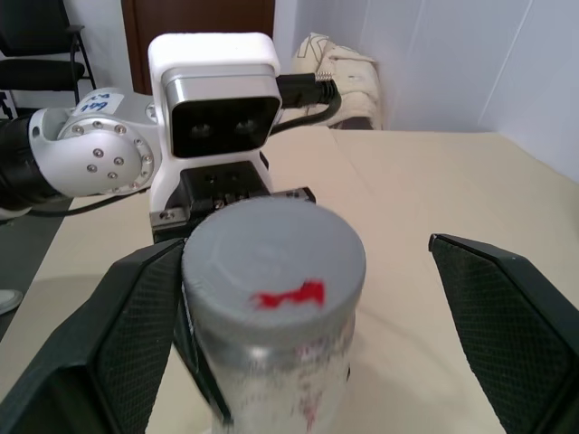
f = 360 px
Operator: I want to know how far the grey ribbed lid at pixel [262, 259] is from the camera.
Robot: approx. 3.7 inches
